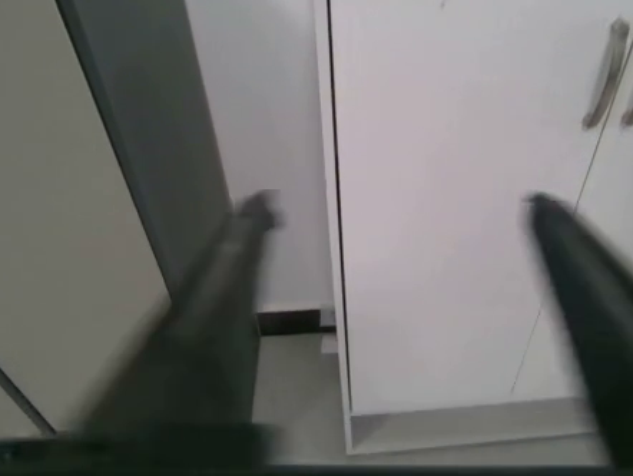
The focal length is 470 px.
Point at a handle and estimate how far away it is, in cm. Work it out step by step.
Pixel: (613, 65)
Edges: (593, 124), (624, 20)
Apparent size = sqrt((624 - 593)^2 + (124 - 20)^2) = 109 px
True size: about 9.5 cm
Distance = focal length * true size / apparent size = 470 * 9.5 / 109 = 41.0 cm
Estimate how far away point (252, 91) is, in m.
0.674
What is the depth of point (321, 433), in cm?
83.3
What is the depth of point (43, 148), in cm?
40.6
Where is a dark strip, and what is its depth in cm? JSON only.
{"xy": [40, 420], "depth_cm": 66.8}
